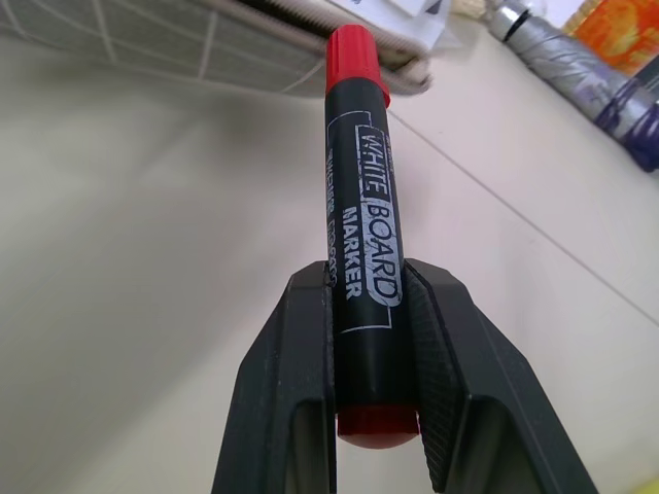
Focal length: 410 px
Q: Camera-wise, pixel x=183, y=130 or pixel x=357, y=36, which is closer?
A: Pixel x=357, y=36
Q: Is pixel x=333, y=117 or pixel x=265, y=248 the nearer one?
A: Pixel x=333, y=117
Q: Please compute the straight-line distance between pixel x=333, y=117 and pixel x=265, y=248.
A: Approximately 8.6 cm
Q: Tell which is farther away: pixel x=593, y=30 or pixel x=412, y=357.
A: Pixel x=593, y=30
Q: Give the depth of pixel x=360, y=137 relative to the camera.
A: Approximately 10.3 cm
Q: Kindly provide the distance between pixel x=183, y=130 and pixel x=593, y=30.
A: Approximately 47.6 cm
